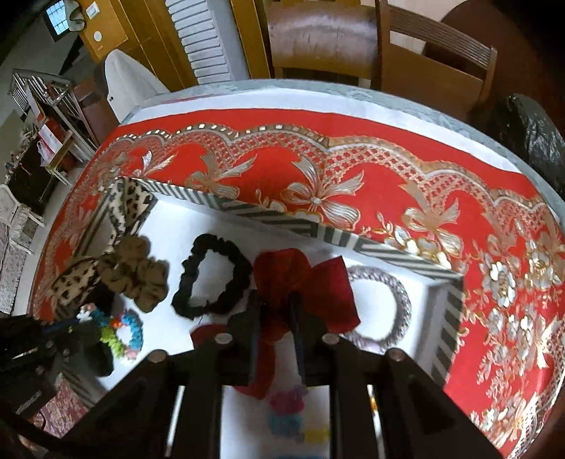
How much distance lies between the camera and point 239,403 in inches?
4.77

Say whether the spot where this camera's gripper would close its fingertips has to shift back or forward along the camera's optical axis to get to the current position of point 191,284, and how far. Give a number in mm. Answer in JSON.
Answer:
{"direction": "forward", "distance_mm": 29}

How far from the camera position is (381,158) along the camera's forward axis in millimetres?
189

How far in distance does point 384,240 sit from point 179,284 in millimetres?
166

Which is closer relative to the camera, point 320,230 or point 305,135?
point 320,230

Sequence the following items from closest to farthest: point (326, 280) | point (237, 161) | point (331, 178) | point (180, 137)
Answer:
point (326, 280), point (331, 178), point (237, 161), point (180, 137)

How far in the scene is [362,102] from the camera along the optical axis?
231mm

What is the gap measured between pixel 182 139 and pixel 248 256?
0.645 ft

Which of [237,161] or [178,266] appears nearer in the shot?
[178,266]

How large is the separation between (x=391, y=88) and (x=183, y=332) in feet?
2.31

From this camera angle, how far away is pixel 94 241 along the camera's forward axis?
7.06 inches

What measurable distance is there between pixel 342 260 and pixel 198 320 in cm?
11.2

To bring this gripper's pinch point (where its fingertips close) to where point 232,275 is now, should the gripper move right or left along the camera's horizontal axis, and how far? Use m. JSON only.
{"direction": "left", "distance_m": 0.032}

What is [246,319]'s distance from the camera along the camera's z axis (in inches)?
3.53

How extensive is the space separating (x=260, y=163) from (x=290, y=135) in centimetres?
5.1

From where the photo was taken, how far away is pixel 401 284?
5.28 inches

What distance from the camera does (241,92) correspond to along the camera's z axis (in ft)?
0.90

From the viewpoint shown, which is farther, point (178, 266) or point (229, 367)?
point (178, 266)

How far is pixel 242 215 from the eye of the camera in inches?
6.24

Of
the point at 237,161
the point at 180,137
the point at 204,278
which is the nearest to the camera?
the point at 204,278

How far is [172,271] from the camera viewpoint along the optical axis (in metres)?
0.17

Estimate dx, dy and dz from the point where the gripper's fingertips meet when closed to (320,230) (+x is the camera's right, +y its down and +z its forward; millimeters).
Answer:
(29, -43, 4)

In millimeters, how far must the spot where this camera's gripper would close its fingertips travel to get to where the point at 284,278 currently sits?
23

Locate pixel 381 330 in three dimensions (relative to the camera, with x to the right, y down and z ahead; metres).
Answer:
(0.075, 0.062, 0.127)

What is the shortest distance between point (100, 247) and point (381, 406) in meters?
0.27

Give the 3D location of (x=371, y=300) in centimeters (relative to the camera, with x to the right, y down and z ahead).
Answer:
(6.9, 4.2, 13.6)

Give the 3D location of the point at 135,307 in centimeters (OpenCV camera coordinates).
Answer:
(-12.4, 5.9, 16.1)
